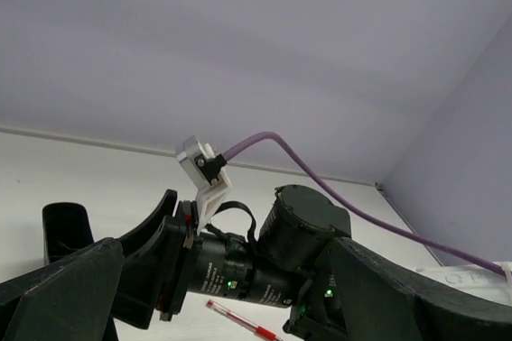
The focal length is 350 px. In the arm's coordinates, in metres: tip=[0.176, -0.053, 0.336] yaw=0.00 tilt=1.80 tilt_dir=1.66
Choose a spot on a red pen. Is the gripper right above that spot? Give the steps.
Red pen: at (211, 304)
Where the gripper would land: below the image
Gap right in the image: about 0.082 m
Gap up in the image: about 0.225 m
Image right, in the arm's axes = (cos(yaw), sin(yaw)) = (cos(0.00), sin(0.00)) = (1.000, 0.000)
Image up, in the arm's axes = (-sin(yaw), cos(yaw)) = (0.000, 1.000)
Move = gap right * image right + gap up * image up = 0.082 * (1.000, 0.000) + 0.225 * (0.000, 1.000) = (0.082, 0.225) m
Goal = tip + move = (0.176, -0.053) + (0.082, 0.225) = (0.258, 0.172) m
Distance to move = sqrt(0.082^2 + 0.225^2) = 0.239 m
Lined up (within 0.02 m)? 0.239 >= 0.02, so no
